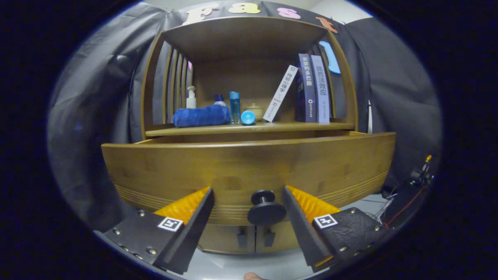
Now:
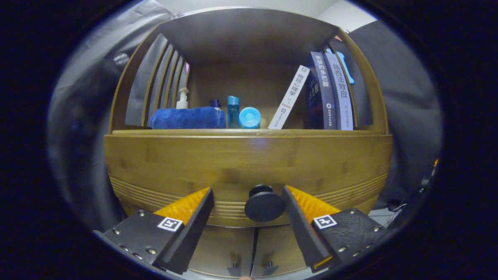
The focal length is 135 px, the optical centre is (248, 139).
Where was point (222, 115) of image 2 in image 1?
[227, 111]
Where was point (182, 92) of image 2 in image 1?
[190, 89]
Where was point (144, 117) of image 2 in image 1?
[164, 115]
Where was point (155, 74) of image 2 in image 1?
[167, 77]
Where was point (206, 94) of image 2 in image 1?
[210, 89]
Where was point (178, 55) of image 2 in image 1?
[182, 56]
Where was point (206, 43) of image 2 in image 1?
[206, 46]
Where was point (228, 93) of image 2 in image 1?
[229, 87]
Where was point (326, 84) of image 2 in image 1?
[310, 83]
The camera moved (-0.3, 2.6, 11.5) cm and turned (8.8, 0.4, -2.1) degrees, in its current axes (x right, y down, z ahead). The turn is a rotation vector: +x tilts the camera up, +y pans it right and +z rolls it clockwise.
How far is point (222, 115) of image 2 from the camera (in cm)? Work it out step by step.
In image 1: (227, 111)
Lens distortion: too large to triangulate
Depth by eye: about 31.4 cm
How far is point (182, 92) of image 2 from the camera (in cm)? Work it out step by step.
In image 1: (190, 89)
Lens distortion: too large to triangulate
Depth by eye: about 42.6 cm
